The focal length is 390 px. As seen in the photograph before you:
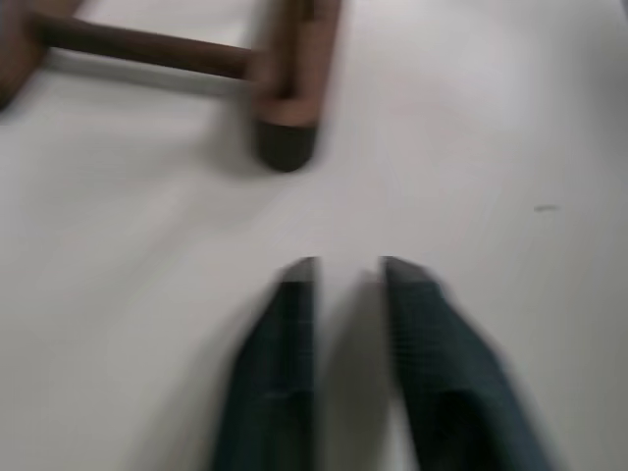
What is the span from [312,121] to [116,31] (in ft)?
0.247

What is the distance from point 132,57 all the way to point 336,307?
10.6 centimetres

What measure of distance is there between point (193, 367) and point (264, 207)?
49 millimetres

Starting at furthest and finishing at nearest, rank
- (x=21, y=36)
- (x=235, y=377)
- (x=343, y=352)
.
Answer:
(x=21, y=36) → (x=343, y=352) → (x=235, y=377)

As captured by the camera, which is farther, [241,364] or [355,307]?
[355,307]

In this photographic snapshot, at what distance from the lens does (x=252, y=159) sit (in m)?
0.124

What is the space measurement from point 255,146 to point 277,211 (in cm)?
2.3

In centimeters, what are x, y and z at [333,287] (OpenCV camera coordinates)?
(0.5, 1.3, 10.3)

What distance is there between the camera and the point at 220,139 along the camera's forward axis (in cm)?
12.6

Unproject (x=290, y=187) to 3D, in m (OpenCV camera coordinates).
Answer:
(-0.007, -0.015, 0.120)

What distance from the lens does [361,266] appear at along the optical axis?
0.107m

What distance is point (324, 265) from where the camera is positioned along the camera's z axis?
0.106 metres

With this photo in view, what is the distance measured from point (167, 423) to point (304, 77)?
0.098 meters

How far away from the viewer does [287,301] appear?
0.251 feet

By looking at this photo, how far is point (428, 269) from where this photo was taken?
10.8cm

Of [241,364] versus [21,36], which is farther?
[21,36]

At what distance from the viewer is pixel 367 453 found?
0.073m

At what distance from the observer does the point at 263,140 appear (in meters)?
0.115

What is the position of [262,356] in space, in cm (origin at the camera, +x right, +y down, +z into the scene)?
(-0.9, 2.1, 6.7)

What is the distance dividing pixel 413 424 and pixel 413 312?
0.066ft

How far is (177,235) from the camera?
0.107m

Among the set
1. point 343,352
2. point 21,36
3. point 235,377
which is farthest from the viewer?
point 21,36
